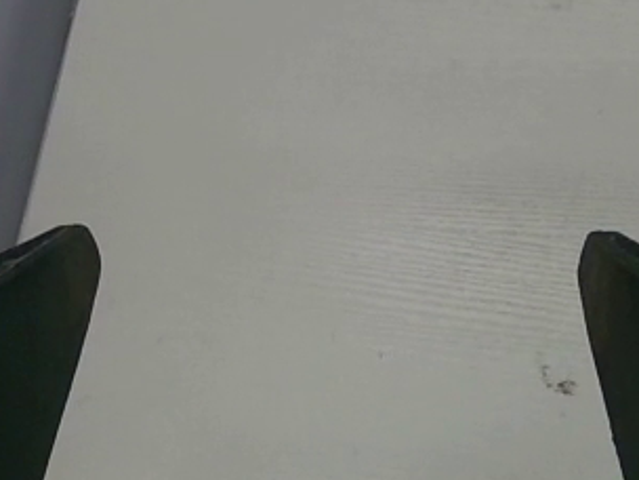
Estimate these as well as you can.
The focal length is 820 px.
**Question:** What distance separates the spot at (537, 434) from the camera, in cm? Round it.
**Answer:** 37 cm.

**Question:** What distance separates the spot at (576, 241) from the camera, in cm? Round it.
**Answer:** 38 cm.

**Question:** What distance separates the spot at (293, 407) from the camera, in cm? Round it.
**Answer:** 40 cm.

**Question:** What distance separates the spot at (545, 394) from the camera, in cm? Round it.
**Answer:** 37 cm.

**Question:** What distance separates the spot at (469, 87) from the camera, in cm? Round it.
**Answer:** 40 cm.

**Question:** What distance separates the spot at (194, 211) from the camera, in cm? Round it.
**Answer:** 43 cm.

